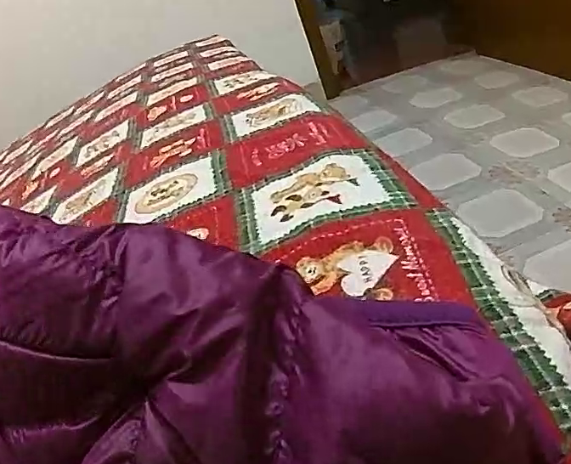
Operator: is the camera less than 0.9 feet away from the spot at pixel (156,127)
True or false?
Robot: False
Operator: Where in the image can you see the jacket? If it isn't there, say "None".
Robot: (152,354)
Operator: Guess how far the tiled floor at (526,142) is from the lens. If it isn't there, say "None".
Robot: Approximately 5.1 feet
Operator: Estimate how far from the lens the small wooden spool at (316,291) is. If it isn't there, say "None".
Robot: None
